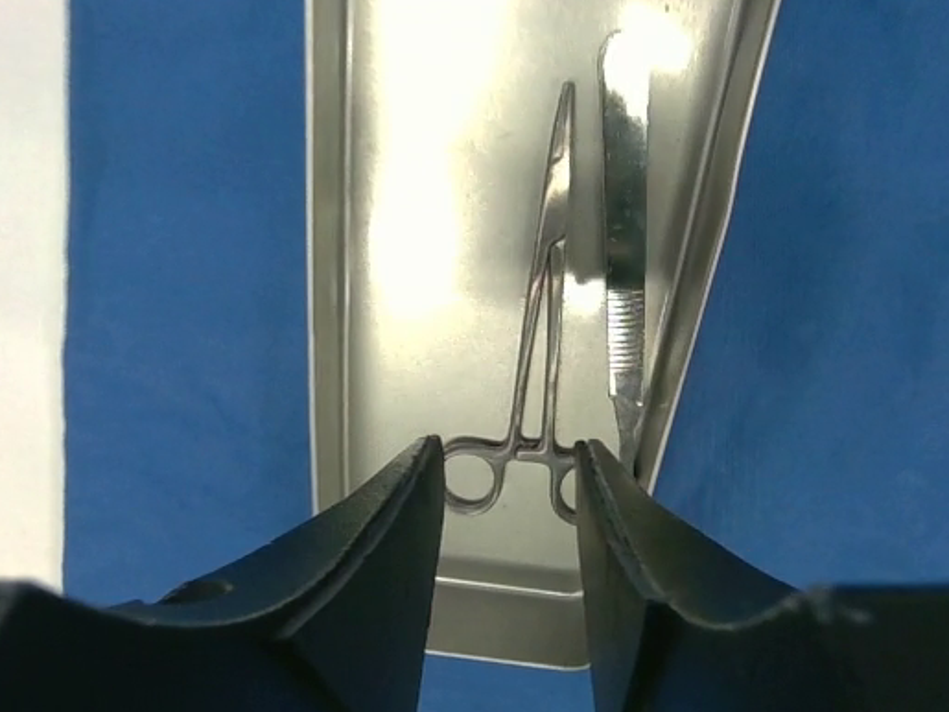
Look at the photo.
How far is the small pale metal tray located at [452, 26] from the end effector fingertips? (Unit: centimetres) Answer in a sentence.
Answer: The straight-line distance between the gripper tips and the small pale metal tray is 9.6 centimeters.
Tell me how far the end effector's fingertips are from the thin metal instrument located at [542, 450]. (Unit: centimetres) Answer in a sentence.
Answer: Measured from the fingertips, the thin metal instrument located at [542, 450] is 6.7 centimeters away.
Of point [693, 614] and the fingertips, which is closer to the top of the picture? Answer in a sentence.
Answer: The fingertips are nearer the top of the picture than point [693, 614].
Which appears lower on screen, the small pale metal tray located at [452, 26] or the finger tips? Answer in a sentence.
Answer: The finger tips are lower in the picture.
